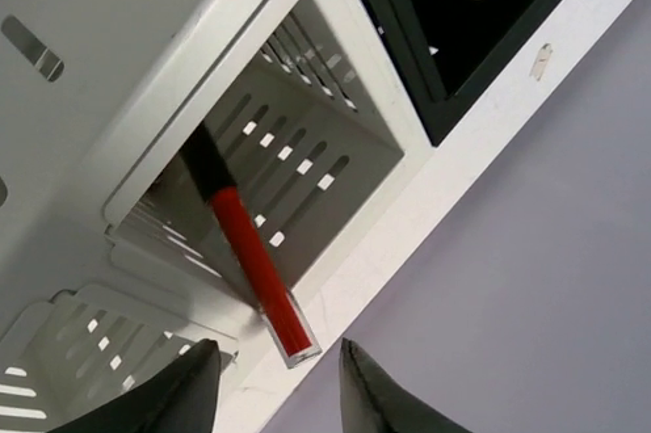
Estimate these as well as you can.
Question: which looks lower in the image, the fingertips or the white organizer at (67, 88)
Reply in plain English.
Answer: The fingertips are lower in the image.

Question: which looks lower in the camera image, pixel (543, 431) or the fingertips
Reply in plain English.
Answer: Pixel (543, 431) is lower in the camera image.

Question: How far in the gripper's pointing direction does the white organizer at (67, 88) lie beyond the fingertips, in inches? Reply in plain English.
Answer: The gripper's remaining advance to be level with the white organizer at (67, 88) is 1.3 in.

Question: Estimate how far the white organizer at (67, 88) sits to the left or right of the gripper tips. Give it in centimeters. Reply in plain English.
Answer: The left-right offset of the white organizer at (67, 88) with respect to the end effector is 4.9 cm left.

